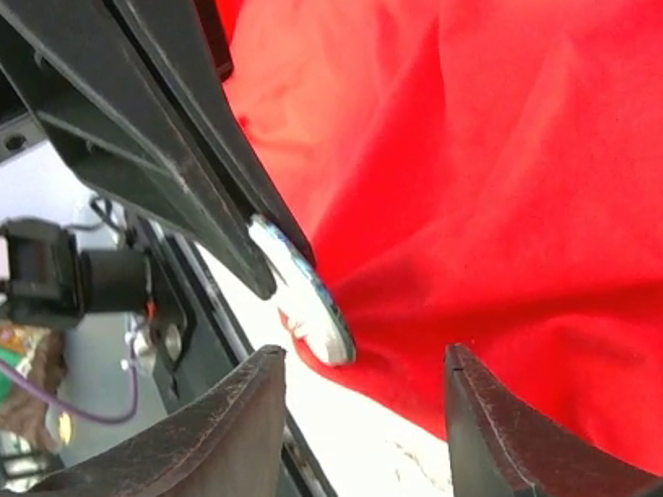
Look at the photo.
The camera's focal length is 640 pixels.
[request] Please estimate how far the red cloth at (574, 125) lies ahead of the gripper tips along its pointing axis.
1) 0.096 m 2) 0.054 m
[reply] 1
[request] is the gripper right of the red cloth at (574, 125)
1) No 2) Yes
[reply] 1
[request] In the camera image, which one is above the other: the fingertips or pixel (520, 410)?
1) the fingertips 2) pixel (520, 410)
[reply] 1
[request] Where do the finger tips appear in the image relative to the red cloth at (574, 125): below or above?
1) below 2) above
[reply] 1
